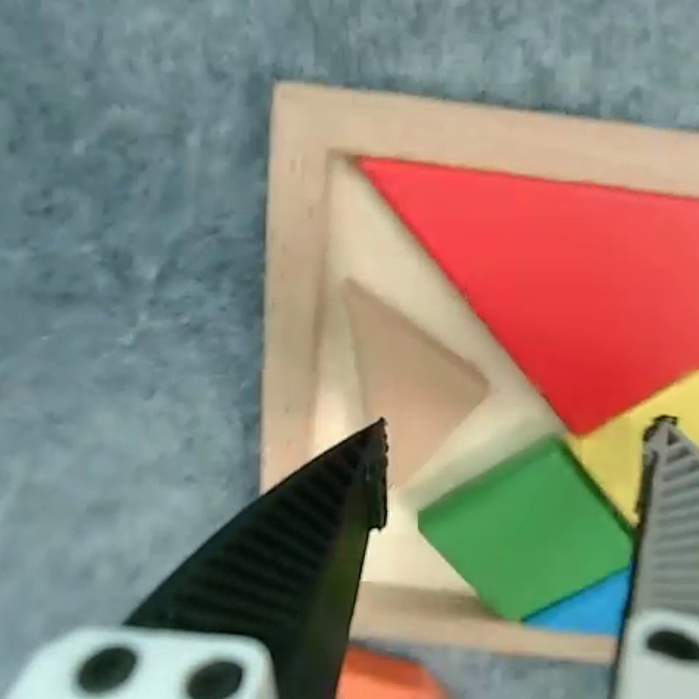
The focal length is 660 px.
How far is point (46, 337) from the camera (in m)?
0.136
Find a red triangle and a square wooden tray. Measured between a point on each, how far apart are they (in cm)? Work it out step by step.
Red triangle: at (611, 293), depth ≈ 11.8 cm
Square wooden tray: at (296, 287), depth ≈ 12.1 cm
Gap across the image ≈ 5.7 cm
Depth gap = 12.1 - 11.8 = 0.3 cm
Straight-line distance = √(gap across the image² + depth gap²) = √(5.7² + 0.3²) = 5.7 cm
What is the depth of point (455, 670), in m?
0.173
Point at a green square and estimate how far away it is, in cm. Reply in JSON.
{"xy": [527, 531], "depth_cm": 14.1}
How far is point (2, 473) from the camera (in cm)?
15.1
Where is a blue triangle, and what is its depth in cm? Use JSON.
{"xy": [596, 605], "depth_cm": 14.9}
